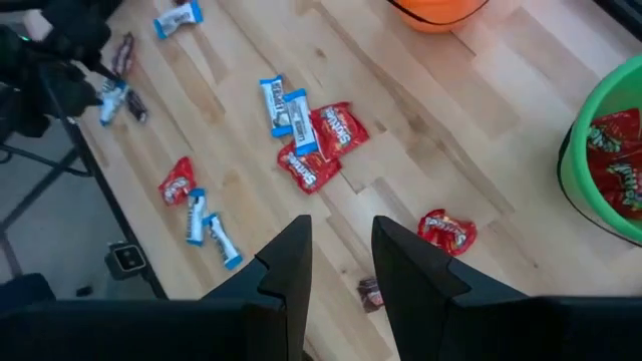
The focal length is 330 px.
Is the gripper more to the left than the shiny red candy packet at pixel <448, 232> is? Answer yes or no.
yes

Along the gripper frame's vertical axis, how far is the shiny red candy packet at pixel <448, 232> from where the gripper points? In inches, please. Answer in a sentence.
In gripper coordinates, the vertical correction needed to align with the shiny red candy packet at pixel <448, 232> is 5.7 in down.

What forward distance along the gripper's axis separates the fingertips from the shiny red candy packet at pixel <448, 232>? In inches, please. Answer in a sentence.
The forward offset of the shiny red candy packet at pixel <448, 232> from the gripper's fingertips along the tool axis is 9.8 in.

